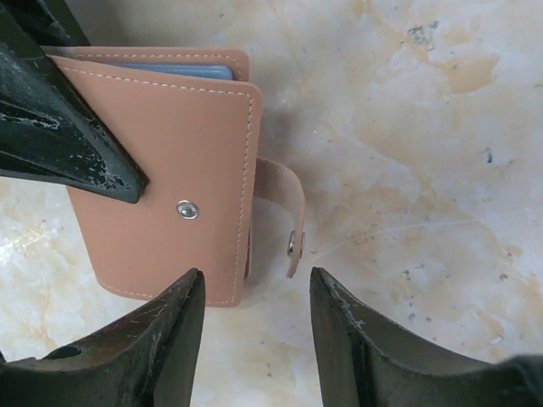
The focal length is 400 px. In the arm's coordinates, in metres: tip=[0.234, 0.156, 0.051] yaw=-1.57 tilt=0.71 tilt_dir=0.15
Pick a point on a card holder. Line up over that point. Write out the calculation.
Card holder: pixel (182, 119)
Spot straight below the gripper: (268, 251)
Gap right in the picture ≈ -0.024 m
Gap up in the picture ≈ 0.057 m
Picture right, in the arm's axes = (cos(yaw), sin(yaw)) = (cos(-1.57), sin(-1.57)) = (0.001, -1.000)
Picture up, in the arm's axes = (-sin(yaw), cos(yaw)) = (1.000, 0.001)
Move = gap right * picture right + gap up * picture up = -0.024 * (0.001, -1.000) + 0.057 * (1.000, 0.001) = (0.057, 0.024) m
Target = tip + move = (0.234, 0.156) + (0.057, 0.024) = (0.291, 0.180) m
Distance to move = sqrt(0.057^2 + 0.024^2) = 0.062 m
Lined up before moving (within 0.02 m)? 0.062 >= 0.02, so no
